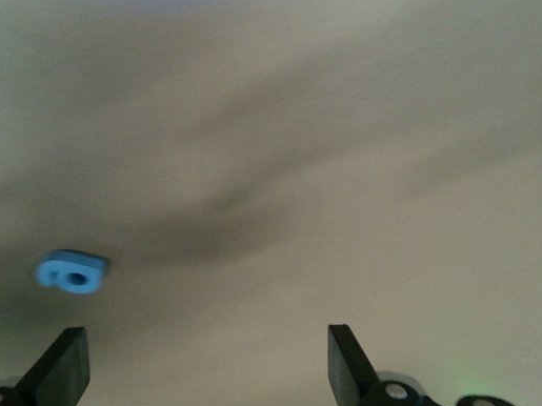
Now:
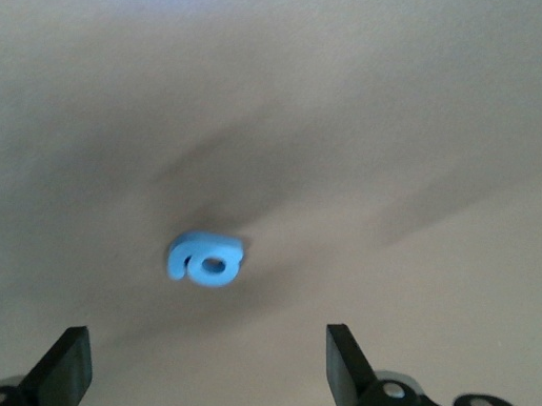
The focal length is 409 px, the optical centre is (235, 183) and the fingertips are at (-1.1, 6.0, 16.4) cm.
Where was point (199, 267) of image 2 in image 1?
[64, 280]
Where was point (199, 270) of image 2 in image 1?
[65, 282]
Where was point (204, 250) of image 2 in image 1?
[66, 268]
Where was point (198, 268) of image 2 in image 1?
[63, 281]
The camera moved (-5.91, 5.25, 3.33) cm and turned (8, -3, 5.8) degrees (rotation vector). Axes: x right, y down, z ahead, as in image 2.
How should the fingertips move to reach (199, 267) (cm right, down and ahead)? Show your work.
Same point in image 1: (64, 280)
Lens distortion: small
Corrected for the turn = (64, 280) rotated by (-8, 3, -5.8) degrees = (95, 357)
Disparity in x = 95 - 199 = -104 px
Pixels from centre = 95 - 235 = -140 px
Depth = (focal length * move right - pixels from centre * move ahead) / disparity = (409 * (-5.91) - (-140) * 3.33) / (-104) = (-2417.19 - (-466.2)) / (-104) = -1950.99 / (-104) = 18.8 cm
Right of the camera = (x - centre x) * depth / focal length = (199 - 235) * 18.8 / 409 = -1.7 cm
Down from the camera = (y - centre y) * depth / focal length = (267 - 183) * 18.8 / 409 = 3.9 cm
Offset = (right, down, depth) - fingertips = (-1.7, 3.9, 18.8) - (-1.1, 6.0, 16.4) = (-0.6, -2.1, 2.4) cm
Between the fingers? no
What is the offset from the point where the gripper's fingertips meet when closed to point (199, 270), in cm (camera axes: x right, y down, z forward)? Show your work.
Same point in image 1: (65, 282)
Lens distortion: small
Corrected for the turn = (65, 282) rotated by (-8, 3, -5.8) degrees = (96, 359)
Disparity in x = 96 - 199 = -103 px
Pixels from centre = 96 - 235 = -139 px
Depth = (focal length * move right - pixels from centre * move ahead) / disparity = (409 * (-5.91) - (-139) * 3.33) / (-103) = (-2417.19 - (-462.87)) / (-103) = -1954.32 / (-103) = 19.0 cm
Right of the camera = (x - centre x) * depth / focal length = (199 - 235) * 19.0 / 409 = -1.7 cm
Down from the camera = (y - centre y) * depth / focal length = (270 - 183) * 19.0 / 409 = 4.0 cm
Offset = (right, down, depth) - fingertips = (-1.7, 4.0, 19.0) - (-1.1, 6.0, 16.4) = (-0.6, -2.0, 2.6) cm
Between the fingers? no
